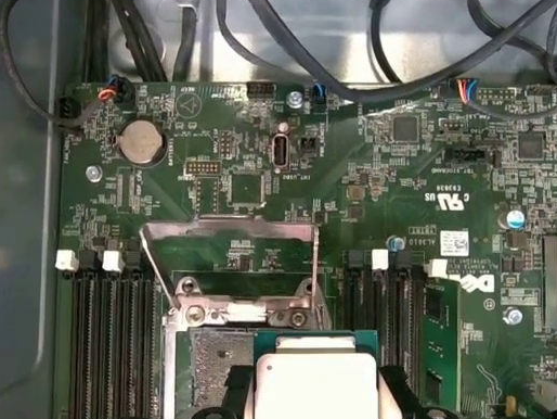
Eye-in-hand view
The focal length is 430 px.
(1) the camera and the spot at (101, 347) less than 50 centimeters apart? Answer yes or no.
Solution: yes
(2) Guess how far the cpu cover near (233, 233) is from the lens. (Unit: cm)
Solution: 20.0
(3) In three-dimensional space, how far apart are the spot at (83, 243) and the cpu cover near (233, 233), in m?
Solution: 0.071
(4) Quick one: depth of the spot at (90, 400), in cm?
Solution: 19.7
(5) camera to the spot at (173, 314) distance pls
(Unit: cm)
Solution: 19.7
